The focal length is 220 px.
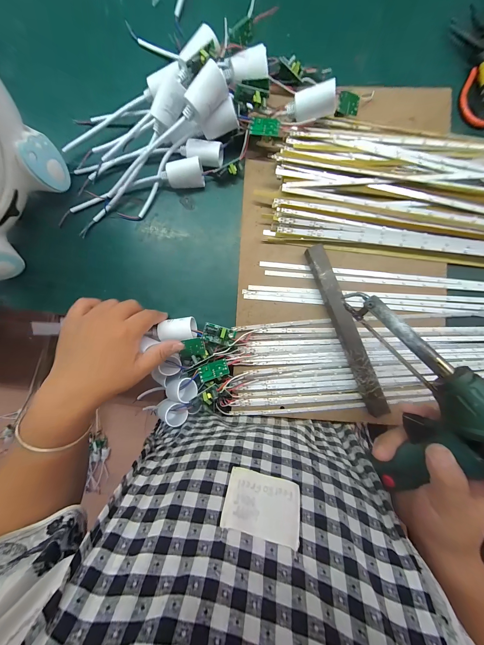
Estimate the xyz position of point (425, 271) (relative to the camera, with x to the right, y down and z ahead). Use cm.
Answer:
(23.5, -6.6, 28.5)

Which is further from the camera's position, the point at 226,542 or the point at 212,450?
the point at 212,450

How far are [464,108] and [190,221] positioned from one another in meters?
0.38

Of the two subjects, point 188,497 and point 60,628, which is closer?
point 60,628

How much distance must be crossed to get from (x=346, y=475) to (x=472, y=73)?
0.50 m

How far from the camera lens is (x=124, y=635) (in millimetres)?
119

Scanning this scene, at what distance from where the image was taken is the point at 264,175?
0.30m

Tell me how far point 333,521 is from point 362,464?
87 mm

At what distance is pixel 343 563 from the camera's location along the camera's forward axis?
151 mm

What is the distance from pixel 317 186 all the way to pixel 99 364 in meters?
0.31

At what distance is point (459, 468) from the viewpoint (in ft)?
0.57

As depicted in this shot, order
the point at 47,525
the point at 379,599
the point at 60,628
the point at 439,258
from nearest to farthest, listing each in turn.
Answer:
the point at 60,628
the point at 379,599
the point at 47,525
the point at 439,258

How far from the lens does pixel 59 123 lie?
30.9 cm

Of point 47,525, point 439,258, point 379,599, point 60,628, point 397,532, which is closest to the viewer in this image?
point 60,628

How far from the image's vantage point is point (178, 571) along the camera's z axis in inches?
5.55

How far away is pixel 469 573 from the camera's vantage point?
18.1cm

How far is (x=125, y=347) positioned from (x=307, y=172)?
285mm

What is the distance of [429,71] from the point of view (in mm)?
288

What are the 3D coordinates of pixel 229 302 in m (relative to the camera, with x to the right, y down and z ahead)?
(-0.017, -0.027, 0.294)

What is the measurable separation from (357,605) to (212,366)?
0.21 m

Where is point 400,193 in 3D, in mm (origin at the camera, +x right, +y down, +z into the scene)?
(186, -151, 261)

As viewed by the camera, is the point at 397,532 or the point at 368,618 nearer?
the point at 368,618

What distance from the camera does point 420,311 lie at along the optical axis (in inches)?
11.14
